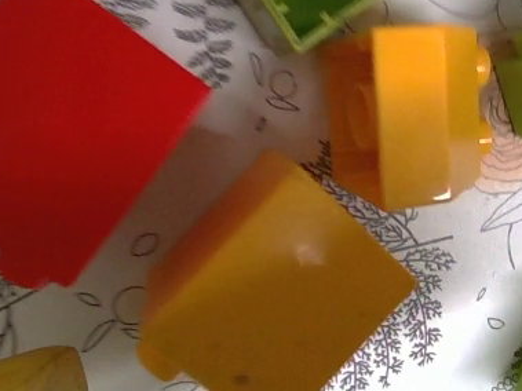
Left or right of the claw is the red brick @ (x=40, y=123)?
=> left
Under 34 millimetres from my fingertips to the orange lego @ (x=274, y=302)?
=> Yes.
